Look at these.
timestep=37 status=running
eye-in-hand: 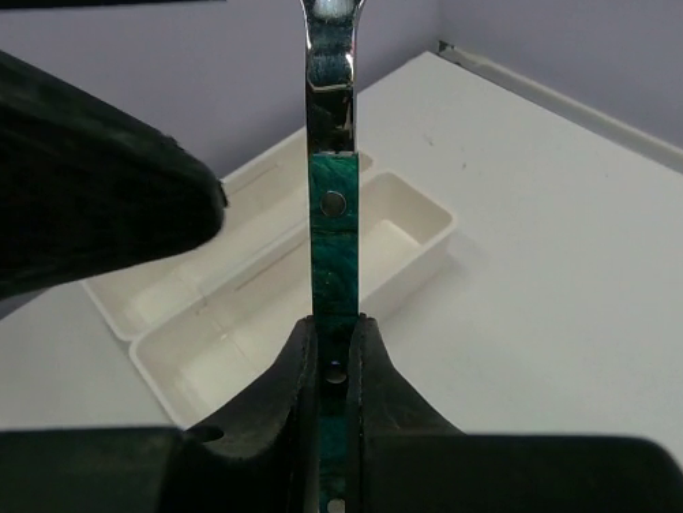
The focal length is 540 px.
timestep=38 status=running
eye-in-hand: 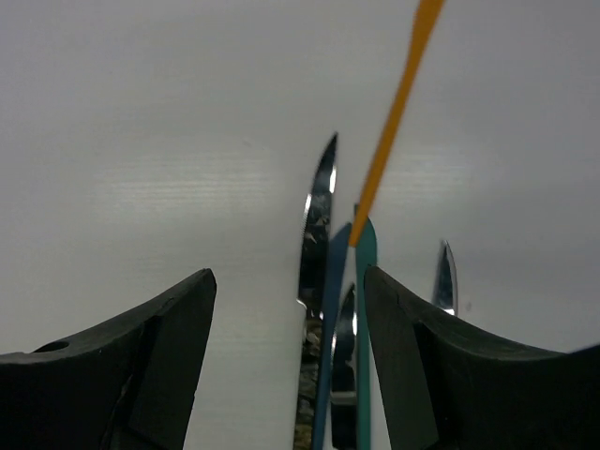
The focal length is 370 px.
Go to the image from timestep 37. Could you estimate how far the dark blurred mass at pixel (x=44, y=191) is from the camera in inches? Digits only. 2.7
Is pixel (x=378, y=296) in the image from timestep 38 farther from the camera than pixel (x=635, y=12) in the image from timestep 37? Nope.
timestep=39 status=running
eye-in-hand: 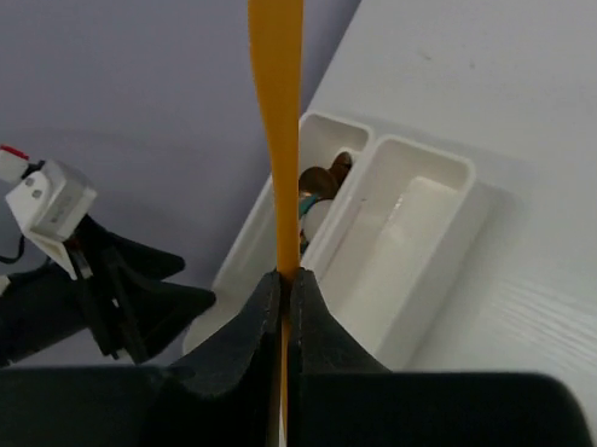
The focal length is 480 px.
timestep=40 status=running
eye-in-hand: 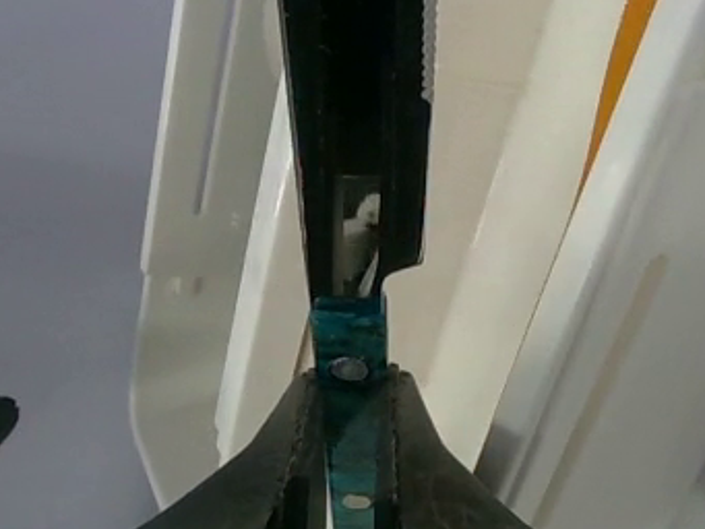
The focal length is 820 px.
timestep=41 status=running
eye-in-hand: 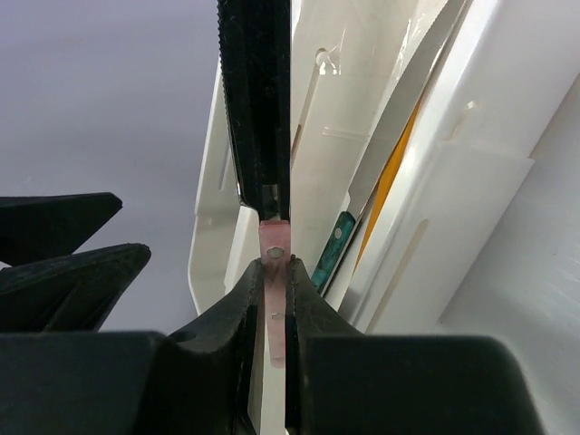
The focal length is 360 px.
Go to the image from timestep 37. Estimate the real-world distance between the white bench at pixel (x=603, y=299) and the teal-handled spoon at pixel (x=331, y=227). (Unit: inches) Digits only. 15.2
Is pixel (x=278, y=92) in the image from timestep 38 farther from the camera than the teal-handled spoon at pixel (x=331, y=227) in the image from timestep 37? Yep.
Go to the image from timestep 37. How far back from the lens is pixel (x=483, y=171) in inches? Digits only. 22.0
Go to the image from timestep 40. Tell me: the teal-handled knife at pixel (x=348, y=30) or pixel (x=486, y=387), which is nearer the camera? teal-handled knife at pixel (x=348, y=30)
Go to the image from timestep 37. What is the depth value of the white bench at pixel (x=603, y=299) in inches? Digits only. 17.6
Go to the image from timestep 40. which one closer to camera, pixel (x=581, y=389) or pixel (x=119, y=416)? pixel (x=581, y=389)
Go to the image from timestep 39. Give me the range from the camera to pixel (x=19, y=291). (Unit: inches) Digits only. 13.3
